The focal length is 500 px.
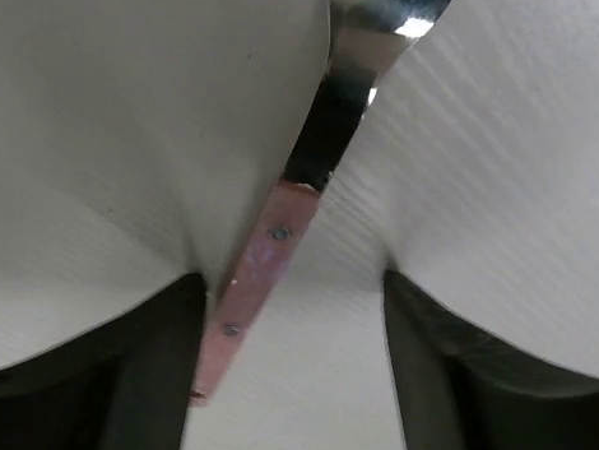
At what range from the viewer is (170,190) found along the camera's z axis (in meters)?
0.12

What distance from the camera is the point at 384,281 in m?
0.14

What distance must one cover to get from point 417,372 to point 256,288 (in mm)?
60

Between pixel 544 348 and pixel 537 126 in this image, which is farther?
pixel 544 348

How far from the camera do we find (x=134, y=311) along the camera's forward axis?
4.30 inches

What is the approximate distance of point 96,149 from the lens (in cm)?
11.5

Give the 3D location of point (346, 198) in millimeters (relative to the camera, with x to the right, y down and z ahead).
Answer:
(11, -7, 123)

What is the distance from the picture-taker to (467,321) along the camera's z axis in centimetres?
10.0

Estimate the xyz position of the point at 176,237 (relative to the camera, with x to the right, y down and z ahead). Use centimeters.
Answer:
(-3.3, 0.3, 13.4)

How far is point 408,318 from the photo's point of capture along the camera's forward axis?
0.349 feet

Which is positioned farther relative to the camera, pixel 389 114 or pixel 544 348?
pixel 544 348

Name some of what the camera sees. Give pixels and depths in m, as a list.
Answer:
- fork [283,226]: 0.126 m

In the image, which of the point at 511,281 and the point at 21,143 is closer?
the point at 21,143

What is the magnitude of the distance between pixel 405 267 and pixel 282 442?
0.421 ft

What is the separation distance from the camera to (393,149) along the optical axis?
112 millimetres

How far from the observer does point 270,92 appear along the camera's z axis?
4.00 inches

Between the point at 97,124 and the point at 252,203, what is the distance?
0.04 m
